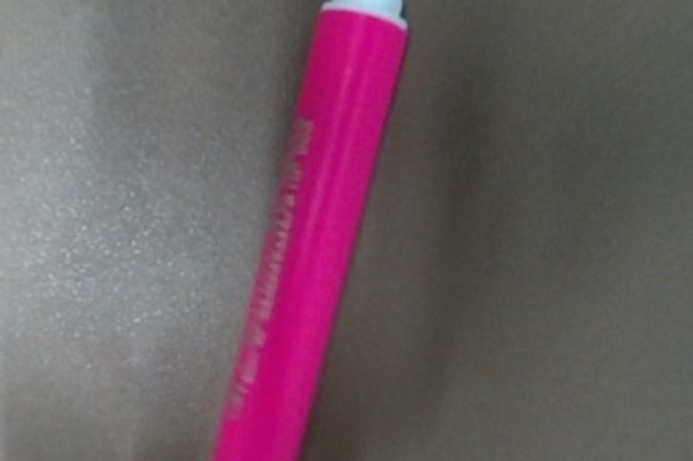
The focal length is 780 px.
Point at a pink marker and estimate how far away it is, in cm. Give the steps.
Pixel: (359, 41)
Opposite edges: (245, 325), (327, 346)
Span in pixels = sqrt((327 - 245)**2 + (346 - 325)**2) = 85 px
Real span ~ 1.5 cm
Depth = focal length * real span / span in pixels = 780 * 1.5 / 85 = 13.8 cm
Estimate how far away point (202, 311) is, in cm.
14.5
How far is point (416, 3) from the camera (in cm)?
13.6
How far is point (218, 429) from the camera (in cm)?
14.3
